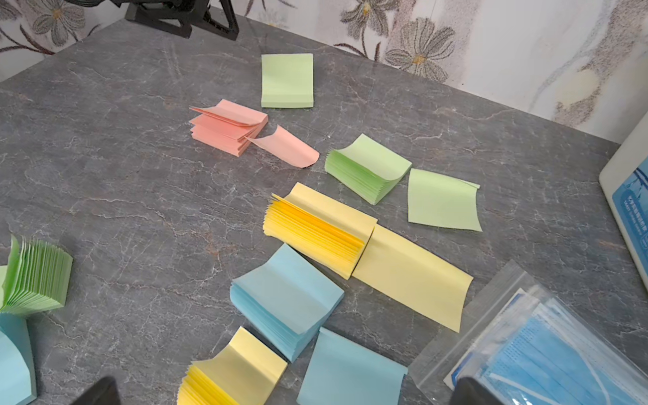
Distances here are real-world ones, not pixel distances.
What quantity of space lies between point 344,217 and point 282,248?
82 millimetres

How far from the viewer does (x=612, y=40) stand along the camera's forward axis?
44.2 centimetres

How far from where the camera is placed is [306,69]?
0.523 meters

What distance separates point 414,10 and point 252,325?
465mm

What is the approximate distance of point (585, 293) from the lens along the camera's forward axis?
1.202 feet

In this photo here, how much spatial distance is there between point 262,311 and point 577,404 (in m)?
0.258

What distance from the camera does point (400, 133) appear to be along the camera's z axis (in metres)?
0.500

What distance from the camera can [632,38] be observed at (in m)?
0.434

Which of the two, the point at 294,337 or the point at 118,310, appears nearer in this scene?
the point at 294,337

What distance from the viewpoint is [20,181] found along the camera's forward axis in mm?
398

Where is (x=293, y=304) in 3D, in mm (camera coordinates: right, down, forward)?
(-30, 89, 313)

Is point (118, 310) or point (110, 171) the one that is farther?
point (110, 171)

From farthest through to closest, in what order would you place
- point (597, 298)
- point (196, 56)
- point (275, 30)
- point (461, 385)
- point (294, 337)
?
1. point (275, 30)
2. point (196, 56)
3. point (597, 298)
4. point (294, 337)
5. point (461, 385)

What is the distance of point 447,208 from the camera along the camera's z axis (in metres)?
0.418

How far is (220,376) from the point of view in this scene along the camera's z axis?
0.247 m

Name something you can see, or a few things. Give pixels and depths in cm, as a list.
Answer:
- pale yellow page (413, 274): 35.8 cm
- curled salmon page (286, 146): 46.0 cm
- desk (56, 205): 38.1 cm
- blue page (351, 386): 28.8 cm
- single green page (443, 201): 42.4 cm

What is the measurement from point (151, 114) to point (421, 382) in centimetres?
48.5

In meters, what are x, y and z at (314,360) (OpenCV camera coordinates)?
(-0.010, 0.130, 0.297)
